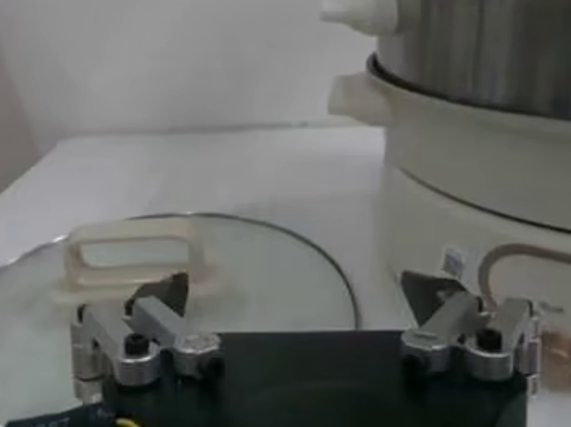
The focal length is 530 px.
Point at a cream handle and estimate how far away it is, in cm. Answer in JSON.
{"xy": [146, 228], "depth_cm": 32.8}
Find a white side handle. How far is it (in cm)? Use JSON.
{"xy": [358, 101], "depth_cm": 34.8}
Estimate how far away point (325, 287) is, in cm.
37.6
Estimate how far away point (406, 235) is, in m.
0.342
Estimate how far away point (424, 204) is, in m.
0.317
